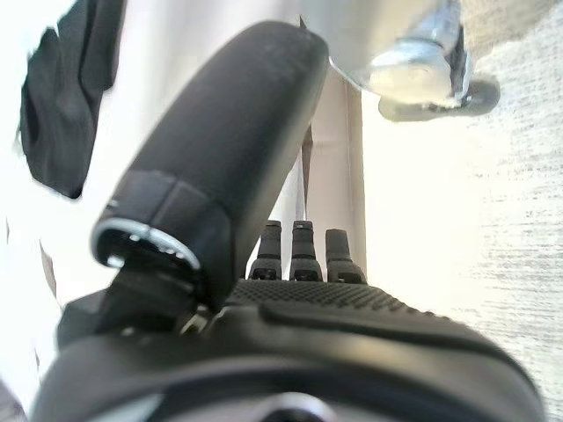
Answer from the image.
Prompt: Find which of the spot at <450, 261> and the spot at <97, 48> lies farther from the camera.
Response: spot at <450, 261>

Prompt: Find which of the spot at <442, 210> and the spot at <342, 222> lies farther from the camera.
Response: spot at <442, 210>

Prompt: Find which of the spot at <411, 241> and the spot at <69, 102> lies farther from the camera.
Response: spot at <411, 241>

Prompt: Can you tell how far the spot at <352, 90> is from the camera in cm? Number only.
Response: 43.2

